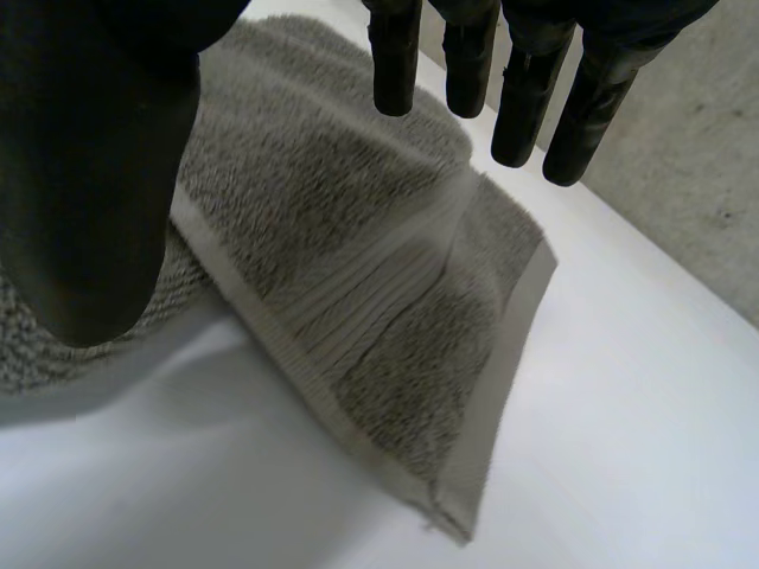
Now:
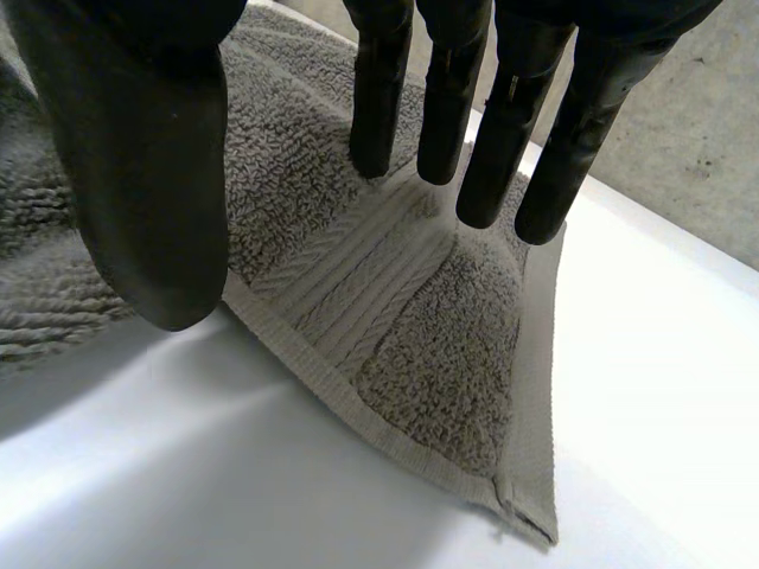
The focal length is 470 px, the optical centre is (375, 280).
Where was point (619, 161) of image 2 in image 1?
[642, 199]
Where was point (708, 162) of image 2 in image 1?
[728, 215]
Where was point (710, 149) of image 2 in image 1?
[732, 202]
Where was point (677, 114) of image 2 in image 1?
[706, 162]
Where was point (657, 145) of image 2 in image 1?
[681, 189]
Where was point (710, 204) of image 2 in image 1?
[722, 255]
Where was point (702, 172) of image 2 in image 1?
[720, 223]
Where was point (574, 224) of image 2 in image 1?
[582, 255]
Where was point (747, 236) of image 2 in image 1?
[752, 292]
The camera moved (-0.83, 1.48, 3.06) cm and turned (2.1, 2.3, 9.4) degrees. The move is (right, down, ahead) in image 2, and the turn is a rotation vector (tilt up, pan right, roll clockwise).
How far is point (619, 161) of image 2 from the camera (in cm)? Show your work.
Match in image 1: (642, 199)
Lens distortion: small
With the camera's turn undone = (642, 199) rotated by (-2.1, -2.3, -9.4) degrees = (601, 178)
Parallax in x = 601 - 619 = -18 px
Pixels from centre = 601 - 375 = 226 px
Depth = (focal length * move right - pixels from centre * move ahead) / parallax = (470 * (-0.83) - 226 * 3.06) / (-18) = (-390.1 - 691.56) / (-18) = -1081.66 / (-18) = 60.1 cm
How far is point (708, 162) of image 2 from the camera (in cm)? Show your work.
Match in image 1: (728, 215)
Lens distortion: small
With the camera's turn undone = (728, 215) rotated by (-2.1, -2.3, -9.4) degrees = (684, 181)
Parallax in x = 684 - 708 = -24 px
Pixels from centre = 684 - 375 = 309 px
Depth = (focal length * move right - pixels from centre * move ahead) / parallax = (470 * (-0.83) - 309 * 3.06) / (-24) = (-390.1 - 945.54) / (-24) = -1335.64 / (-24) = 55.7 cm
